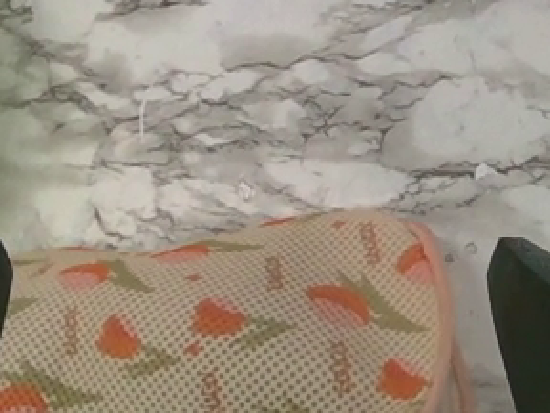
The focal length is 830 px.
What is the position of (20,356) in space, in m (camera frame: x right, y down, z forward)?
(-0.118, 0.069, 0.388)

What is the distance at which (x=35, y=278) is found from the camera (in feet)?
1.379

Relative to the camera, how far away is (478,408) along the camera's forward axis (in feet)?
1.218

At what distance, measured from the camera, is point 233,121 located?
0.448 m

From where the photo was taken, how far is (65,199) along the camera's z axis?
18.82 inches

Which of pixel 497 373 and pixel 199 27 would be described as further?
pixel 199 27

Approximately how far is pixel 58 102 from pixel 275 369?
0.234m

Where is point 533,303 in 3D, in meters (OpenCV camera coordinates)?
(0.039, 0.014, 0.125)

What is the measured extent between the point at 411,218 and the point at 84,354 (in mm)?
164

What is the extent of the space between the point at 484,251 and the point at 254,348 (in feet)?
0.379

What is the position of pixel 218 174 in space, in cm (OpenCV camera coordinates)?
(-3.0, -1.7, 44.4)

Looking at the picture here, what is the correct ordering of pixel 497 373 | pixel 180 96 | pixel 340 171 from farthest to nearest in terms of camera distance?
pixel 180 96 > pixel 340 171 > pixel 497 373

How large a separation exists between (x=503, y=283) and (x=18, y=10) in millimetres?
453

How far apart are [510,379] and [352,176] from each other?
0.916 ft

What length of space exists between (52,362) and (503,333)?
0.919 ft

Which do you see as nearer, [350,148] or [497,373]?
[497,373]

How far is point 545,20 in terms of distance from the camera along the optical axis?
1.296 feet

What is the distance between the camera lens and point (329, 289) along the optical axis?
36.6 centimetres

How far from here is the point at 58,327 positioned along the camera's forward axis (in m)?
0.390

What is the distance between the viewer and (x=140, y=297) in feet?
1.278

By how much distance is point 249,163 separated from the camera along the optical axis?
0.438 meters

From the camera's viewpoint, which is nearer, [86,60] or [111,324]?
[111,324]

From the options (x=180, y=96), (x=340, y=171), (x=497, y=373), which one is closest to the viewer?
(x=497, y=373)
